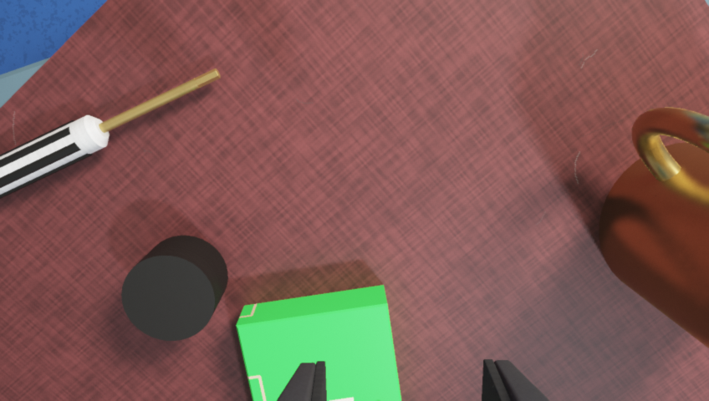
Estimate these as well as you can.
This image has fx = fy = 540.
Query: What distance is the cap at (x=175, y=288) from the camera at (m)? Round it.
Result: ~0.23 meters.
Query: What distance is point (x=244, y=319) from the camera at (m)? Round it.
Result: ~0.25 meters.
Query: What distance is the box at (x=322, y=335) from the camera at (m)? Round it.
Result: ~0.24 meters.
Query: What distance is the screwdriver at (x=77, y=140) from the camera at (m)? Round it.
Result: ~0.23 meters.
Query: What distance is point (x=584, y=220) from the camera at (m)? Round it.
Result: ~0.26 meters.
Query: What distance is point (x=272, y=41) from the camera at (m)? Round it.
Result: ~0.23 meters.
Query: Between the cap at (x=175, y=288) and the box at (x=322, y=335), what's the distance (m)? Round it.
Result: ~0.07 meters.
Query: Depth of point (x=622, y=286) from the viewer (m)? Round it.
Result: ~0.27 meters.
